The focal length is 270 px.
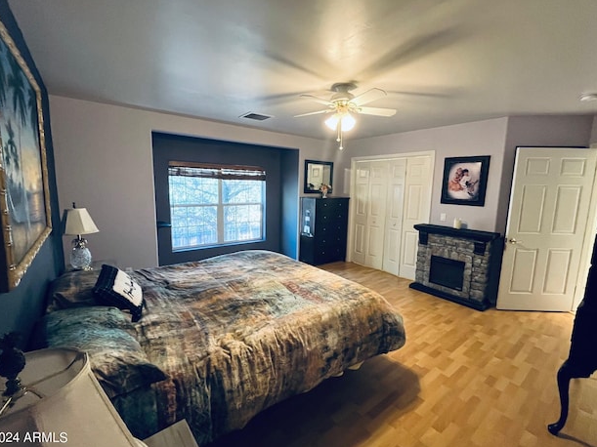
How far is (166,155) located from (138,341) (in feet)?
11.4

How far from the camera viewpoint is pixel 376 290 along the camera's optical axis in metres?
4.07

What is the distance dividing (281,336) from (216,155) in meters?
3.87

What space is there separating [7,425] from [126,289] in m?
1.64

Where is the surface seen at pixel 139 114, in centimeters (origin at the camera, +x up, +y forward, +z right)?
(138, 344, -201)

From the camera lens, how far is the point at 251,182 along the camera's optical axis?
5.34 m

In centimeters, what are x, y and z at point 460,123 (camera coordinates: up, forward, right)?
(139, 373, 226)

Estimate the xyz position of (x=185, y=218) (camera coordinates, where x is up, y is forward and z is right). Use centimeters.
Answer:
(9, 469, -196)

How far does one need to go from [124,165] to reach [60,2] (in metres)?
2.24

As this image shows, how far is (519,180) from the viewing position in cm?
329

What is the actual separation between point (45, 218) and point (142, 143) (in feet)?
5.75

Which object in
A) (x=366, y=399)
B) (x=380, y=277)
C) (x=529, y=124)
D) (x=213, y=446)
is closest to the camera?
(x=213, y=446)

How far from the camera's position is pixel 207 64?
6.87 ft

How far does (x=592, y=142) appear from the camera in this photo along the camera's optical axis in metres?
3.14

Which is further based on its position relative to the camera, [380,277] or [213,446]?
[380,277]

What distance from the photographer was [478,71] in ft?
6.77

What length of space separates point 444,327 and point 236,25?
3.37m

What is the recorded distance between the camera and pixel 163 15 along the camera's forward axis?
1.50m

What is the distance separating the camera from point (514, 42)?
164cm

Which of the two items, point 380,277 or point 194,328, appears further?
point 380,277

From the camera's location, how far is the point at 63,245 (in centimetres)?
317

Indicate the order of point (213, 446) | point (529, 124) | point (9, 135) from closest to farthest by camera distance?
point (9, 135) → point (213, 446) → point (529, 124)

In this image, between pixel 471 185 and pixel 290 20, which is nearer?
pixel 290 20
